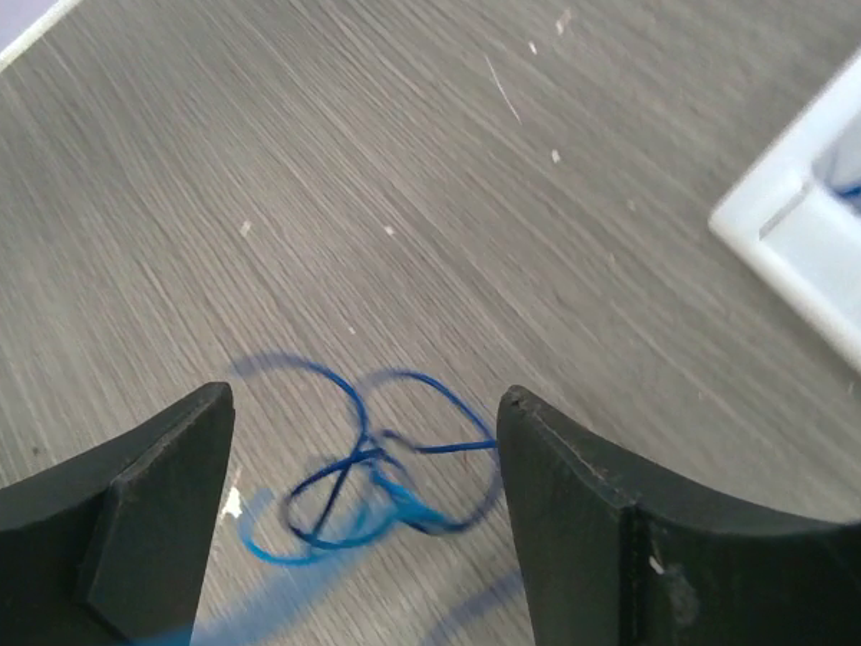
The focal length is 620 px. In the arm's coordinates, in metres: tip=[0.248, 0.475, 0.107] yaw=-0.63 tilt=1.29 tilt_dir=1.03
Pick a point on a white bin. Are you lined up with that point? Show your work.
White bin: at (851, 216)
Going straight down, the gripper lands at: (434, 462)
Gap right in the image ≈ 0.129 m
Gap up in the image ≈ 0.051 m
Image right, in the arm's axes = (cos(yaw), sin(yaw)) = (cos(-0.63), sin(-0.63)) = (0.808, -0.589)
Image up, in the arm's axes = (-sin(yaw), cos(yaw)) = (0.589, 0.808)
Move = gap right × image right + gap up × image up = 0.129 × (0.808, -0.589) + 0.051 × (0.589, 0.808) = (0.134, -0.035) m
Target = tip + move = (0.248, 0.475) + (0.134, -0.035) = (0.382, 0.440) m
Distance to move = √(0.134² + (-0.035)²) = 0.138 m
Lined up (within 0.02 m)? 0.138 ≥ 0.02, so no
